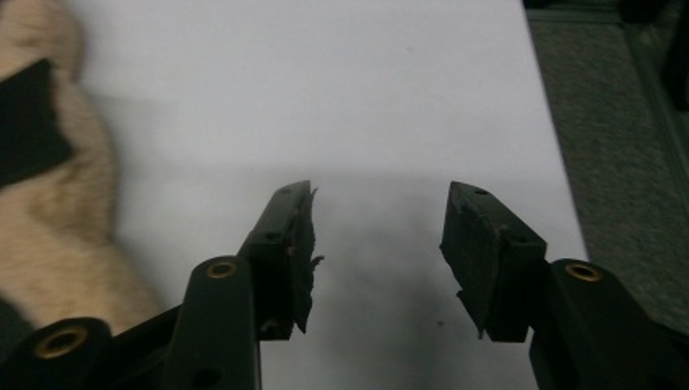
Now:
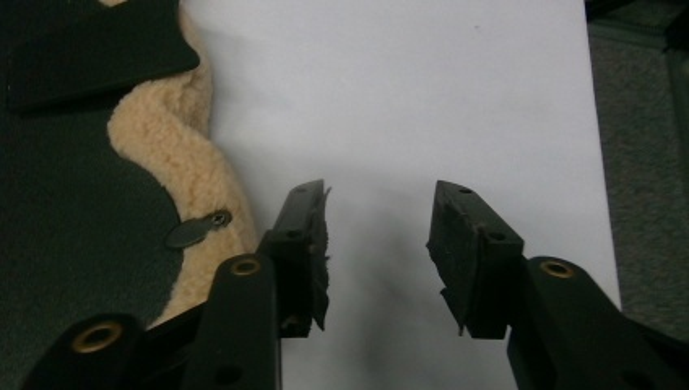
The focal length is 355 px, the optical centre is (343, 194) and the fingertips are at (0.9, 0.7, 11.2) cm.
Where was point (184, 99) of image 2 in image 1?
[62, 198]
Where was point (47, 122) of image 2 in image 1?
out of view
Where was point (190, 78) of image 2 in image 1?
[71, 170]
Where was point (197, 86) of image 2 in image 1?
[81, 177]
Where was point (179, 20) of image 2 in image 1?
[54, 101]
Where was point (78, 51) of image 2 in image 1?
out of view
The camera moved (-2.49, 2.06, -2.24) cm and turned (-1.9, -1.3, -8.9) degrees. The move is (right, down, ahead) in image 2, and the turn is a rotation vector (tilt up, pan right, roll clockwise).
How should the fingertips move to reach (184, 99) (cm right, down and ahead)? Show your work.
Match in image 1: (62, 198)
Lens distortion: small
With the camera's turn undone = (62, 198) rotated by (1.9, 1.3, 8.9) degrees = (78, 144)
Parallax in x = 78 - 184 = -106 px
Pixels from centre = 78 - 343 = -265 px
Depth = (focal length * move right - pixels from centre * move ahead) / parallax = (355 * (-2.49) - (-265) * (-2.24)) / (-106) = (-883.95 - 593.6) / (-106) = -1477.55 / (-106) = 13.9 cm
Right of the camera = (x - centre x) * depth / focal length = (184 - 343) * 13.9 / 355 = -6.2 cm
Down from the camera = (y - centre y) * depth / focal length = (99 - 194) * 13.9 / 355 = -3.7 cm
Offset = (right, down, depth) - fingertips = (-6.2, -3.7, 13.9) - (0.9, 0.7, 11.2) = (-7.1, -4.4, 2.7) cm
If I closed now, would that point be between the fingertips? no
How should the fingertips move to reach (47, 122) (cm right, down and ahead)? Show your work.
Match in image 1: out of view, so can't triangulate
Depth by eye ~ 13.4 cm
Right of the camera ~ -11.3 cm
Down from the camera ~ -2.8 cm
Offset = (right, down, depth) - fingertips = (-11.3, -2.8, 13.4) - (0.9, 0.7, 11.2) = (-12.2, -3.5, 2.2) cm
If I closed now, would that point be between the fingertips? no
